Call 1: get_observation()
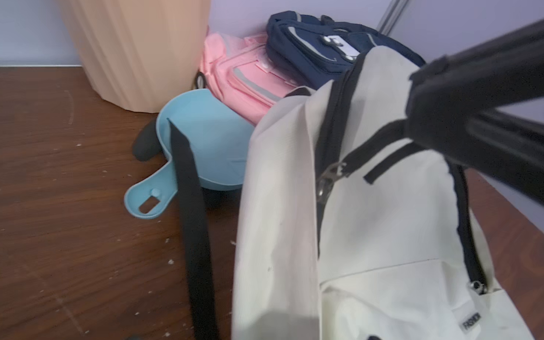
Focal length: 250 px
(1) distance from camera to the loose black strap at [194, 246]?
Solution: 0.25 m.
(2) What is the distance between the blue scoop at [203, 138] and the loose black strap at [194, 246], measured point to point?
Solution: 0.13 m.
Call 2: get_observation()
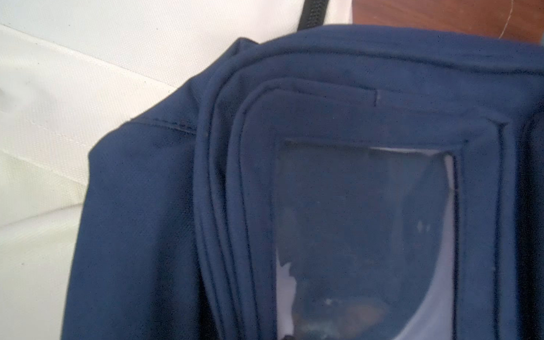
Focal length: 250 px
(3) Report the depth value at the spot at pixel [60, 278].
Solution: 0.11 m.
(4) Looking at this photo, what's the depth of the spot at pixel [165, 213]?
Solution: 0.10 m.
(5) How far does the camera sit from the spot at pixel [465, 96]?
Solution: 0.14 m.
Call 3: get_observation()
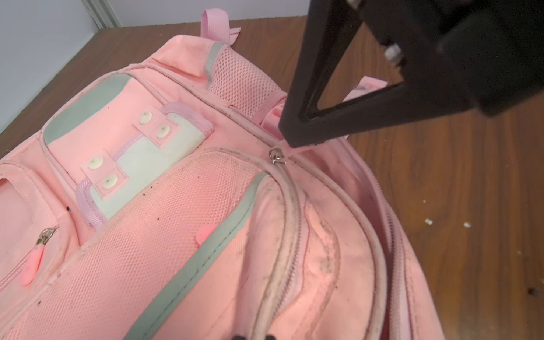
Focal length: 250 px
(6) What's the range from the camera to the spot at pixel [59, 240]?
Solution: 0.19 m.
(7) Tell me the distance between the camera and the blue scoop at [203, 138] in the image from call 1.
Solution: 0.32 m.
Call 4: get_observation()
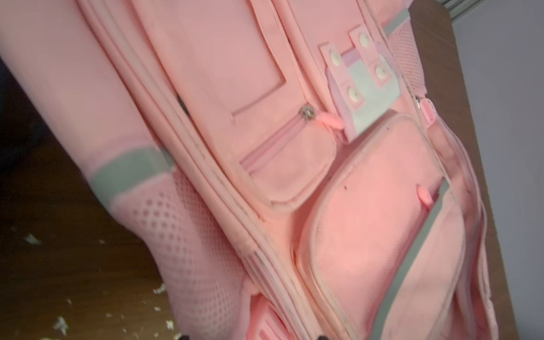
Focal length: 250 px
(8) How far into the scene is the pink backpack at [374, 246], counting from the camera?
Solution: 0.18 m.
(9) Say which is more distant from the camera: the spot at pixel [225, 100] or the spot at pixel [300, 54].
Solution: The spot at pixel [300, 54].
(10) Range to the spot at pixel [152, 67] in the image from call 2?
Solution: 0.14 m.
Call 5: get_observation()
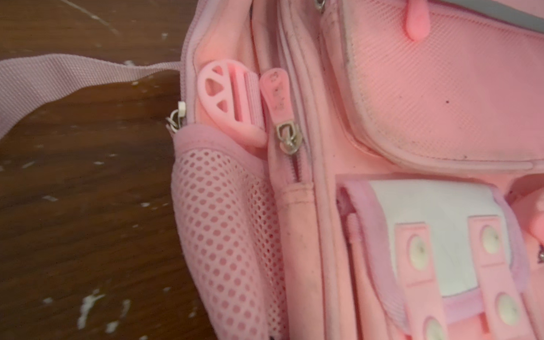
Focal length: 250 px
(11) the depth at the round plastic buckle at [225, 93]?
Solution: 0.10 m.
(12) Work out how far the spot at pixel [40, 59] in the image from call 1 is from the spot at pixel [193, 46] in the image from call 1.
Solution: 0.25 m.
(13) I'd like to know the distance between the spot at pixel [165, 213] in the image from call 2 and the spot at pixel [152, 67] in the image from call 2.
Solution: 0.09 m.
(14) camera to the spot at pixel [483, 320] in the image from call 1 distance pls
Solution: 0.26 m.
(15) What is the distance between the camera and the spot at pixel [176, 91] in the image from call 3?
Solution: 0.26 m.
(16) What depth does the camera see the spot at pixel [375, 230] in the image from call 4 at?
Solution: 0.19 m.
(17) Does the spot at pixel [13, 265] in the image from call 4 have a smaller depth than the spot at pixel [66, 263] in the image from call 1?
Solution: Yes.
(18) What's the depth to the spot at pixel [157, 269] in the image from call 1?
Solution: 0.23 m.
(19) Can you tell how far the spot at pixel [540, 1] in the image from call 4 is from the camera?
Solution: 0.51 m.
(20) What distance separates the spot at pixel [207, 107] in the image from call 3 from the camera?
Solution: 0.24 m.
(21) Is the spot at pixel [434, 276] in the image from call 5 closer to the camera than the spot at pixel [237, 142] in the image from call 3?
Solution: Yes.
